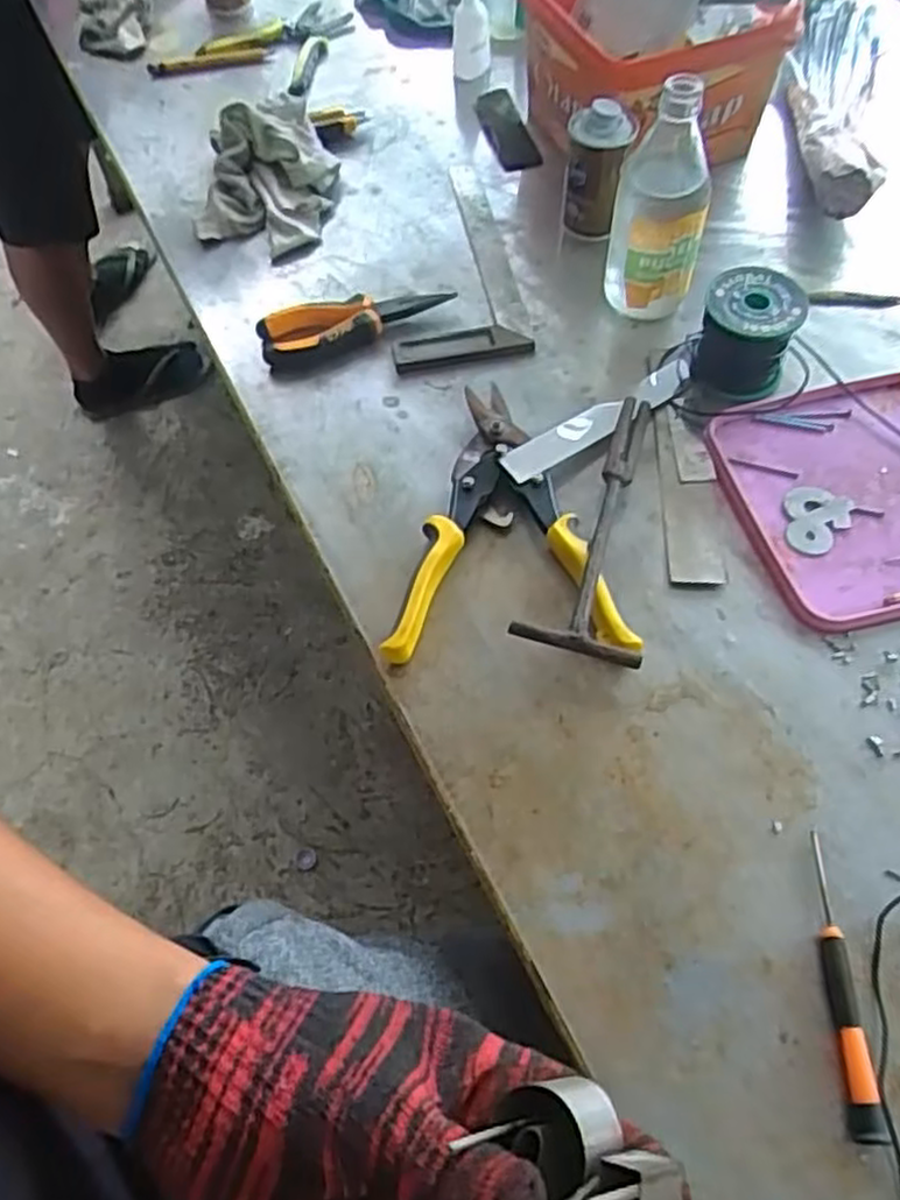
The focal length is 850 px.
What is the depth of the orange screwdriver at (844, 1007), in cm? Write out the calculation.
Opposite edges: (811, 832), (874, 1145)
True size across the line of sight ~ 16.2 cm
Size in pixels = sqrt((874 - 811)**2 + (1145 - 832)**2) = 319 px
Distance = focal length * true size / size in pixels = 850 * 16.2 / 319 = 43.2 cm
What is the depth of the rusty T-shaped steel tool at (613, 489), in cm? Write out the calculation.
Opposite edges: (647, 404), (526, 640)
True size across the line of sight ~ 17.7 cm
Size in pixels = sqrt((647 - 526)**2 + (640 - 404)**2) = 265 px
Distance = focal length * true size / size in pixels = 850 * 17.7 / 265 = 56.8 cm
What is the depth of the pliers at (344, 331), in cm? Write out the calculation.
Opposite edges: (260, 341), (456, 297)
True size across the line of sight ~ 16.2 cm
Size in pixels = sqrt((456 - 260)**2 + (341 - 297)**2) = 201 px
Distance = focal length * true size / size in pixels = 850 * 16.2 / 201 = 68.5 cm
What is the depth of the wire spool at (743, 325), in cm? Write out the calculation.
Opposite edges: (767, 268), (731, 401)
True size across the line of sight ~ 10.2 cm
Size in pixels = sqrt((767 - 731)**2 + (401 - 268)**2) = 138 px
Distance = focal length * true size / size in pixels = 850 * 10.2 / 138 = 62.8 cm
